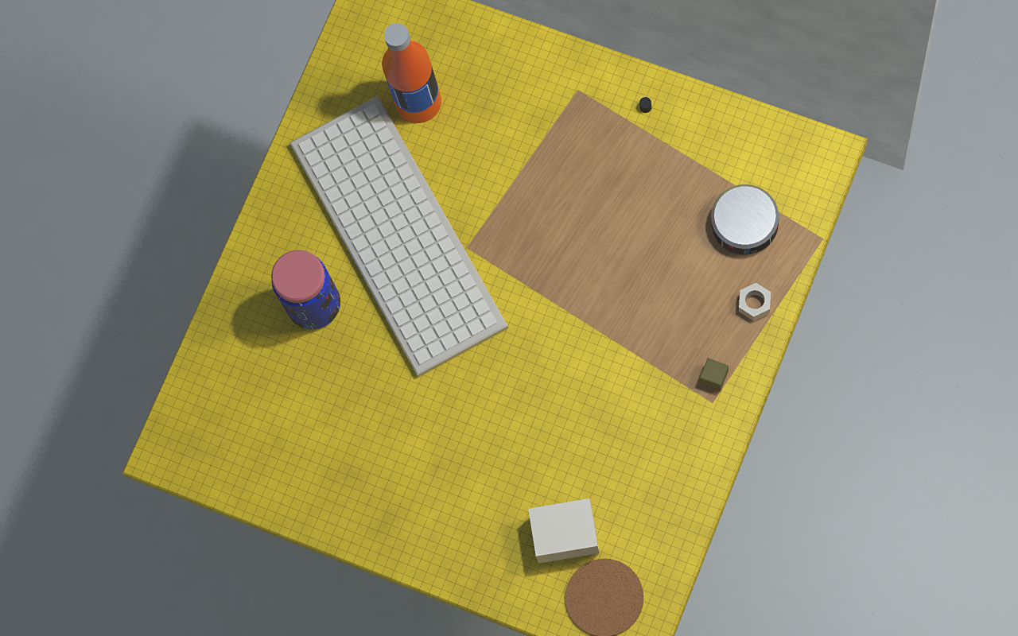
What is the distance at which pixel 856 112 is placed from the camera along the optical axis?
3.913 meters

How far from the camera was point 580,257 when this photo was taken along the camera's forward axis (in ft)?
10.639

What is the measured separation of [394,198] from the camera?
3271mm

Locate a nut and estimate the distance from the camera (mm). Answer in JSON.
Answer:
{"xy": [758, 292], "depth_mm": 3195}

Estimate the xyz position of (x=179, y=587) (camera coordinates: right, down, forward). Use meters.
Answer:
(-0.515, 0.422, 3.988)

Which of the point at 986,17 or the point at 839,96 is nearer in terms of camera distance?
the point at 839,96

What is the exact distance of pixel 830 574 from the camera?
390.7 centimetres

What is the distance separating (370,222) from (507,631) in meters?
0.915

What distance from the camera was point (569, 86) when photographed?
330.8 centimetres

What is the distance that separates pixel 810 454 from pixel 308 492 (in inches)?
41.50

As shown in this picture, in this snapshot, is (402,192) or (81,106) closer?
(402,192)

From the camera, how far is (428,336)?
10.545 ft

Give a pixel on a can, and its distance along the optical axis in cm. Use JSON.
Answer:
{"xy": [744, 219], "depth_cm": 320.1}

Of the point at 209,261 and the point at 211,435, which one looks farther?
the point at 209,261

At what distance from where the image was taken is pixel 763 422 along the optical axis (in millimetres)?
3981

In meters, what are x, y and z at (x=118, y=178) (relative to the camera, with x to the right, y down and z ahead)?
(-0.640, -0.229, 4.183)

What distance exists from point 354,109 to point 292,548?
0.938 m

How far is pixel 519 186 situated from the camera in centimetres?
327.5

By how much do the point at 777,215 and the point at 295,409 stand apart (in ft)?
2.146
